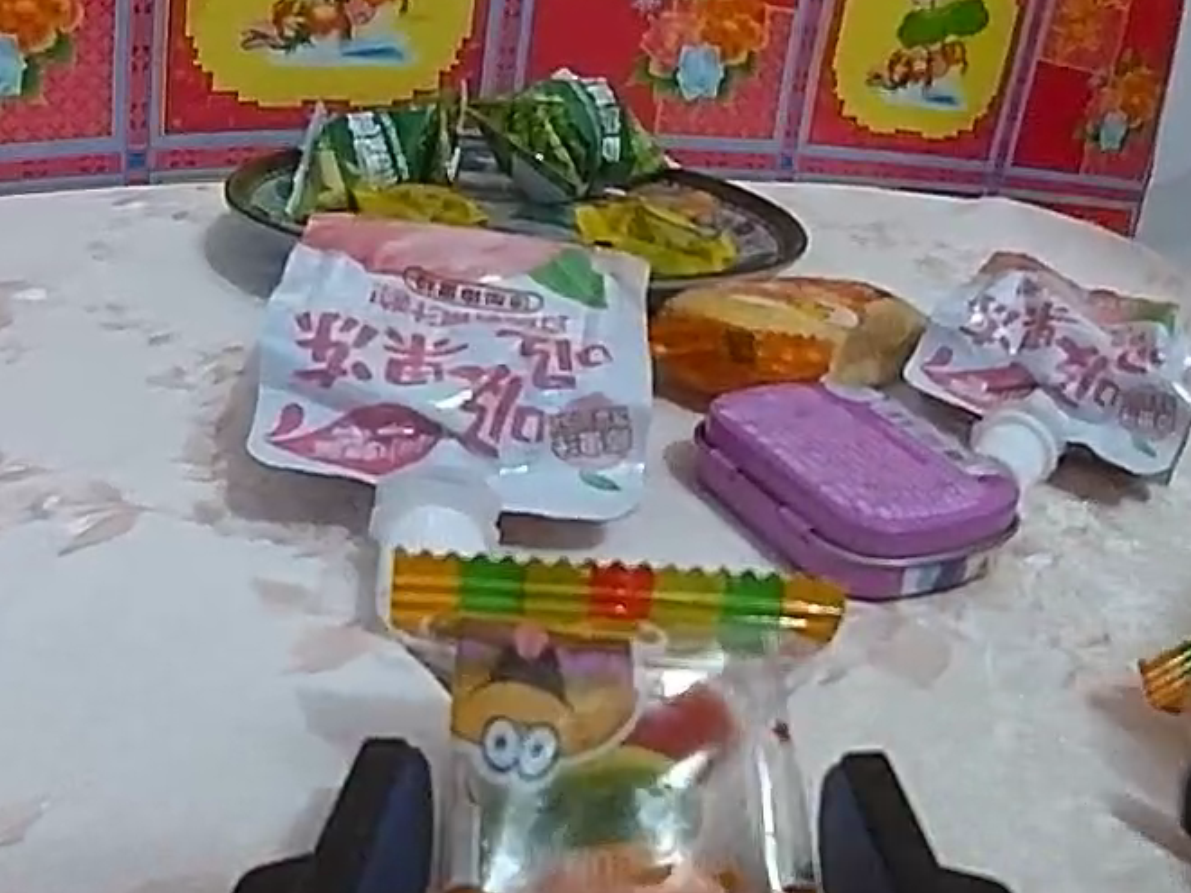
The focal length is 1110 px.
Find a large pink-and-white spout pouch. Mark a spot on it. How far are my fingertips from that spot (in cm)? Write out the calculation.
Where the fingertips would meet: at (616, 776), depth ≈ 13.1 cm
Large pink-and-white spout pouch: at (488, 361), depth ≈ 18.7 cm
Ahead = object depth - fingertip depth = 18.7 - 13.1 = 5.6 cm
Right of the fingertips ≈ -2.2 cm
Down from the fingertips ≈ -5.6 cm
Straight-line distance = sqrt(ahead^2 + right^2 + down^2) = sqrt(5.6^2 + (-2.2)^2 + (-5.6)^2) = 8.2 cm
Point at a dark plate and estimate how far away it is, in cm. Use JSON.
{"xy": [769, 239], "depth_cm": 33.2}
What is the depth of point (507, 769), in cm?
11.0
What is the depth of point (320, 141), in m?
0.33
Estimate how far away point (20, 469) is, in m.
0.19
